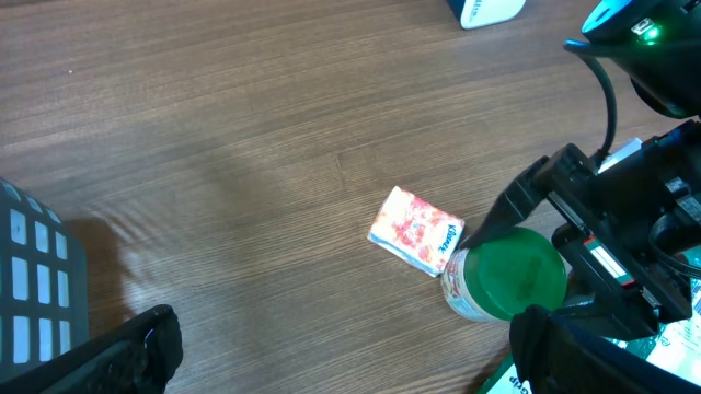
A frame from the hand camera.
Input: Along the gripper's pointing direction, how far is the fingertip plane from the small red-and-white tissue packet near x=414, y=230? Give it in cm. Return JSON.
Output: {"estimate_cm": 20.1}
Input: So is the small red-and-white tissue packet near x=414, y=230 left of the fingers, or right of them? Return JSON.
Output: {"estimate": "right"}
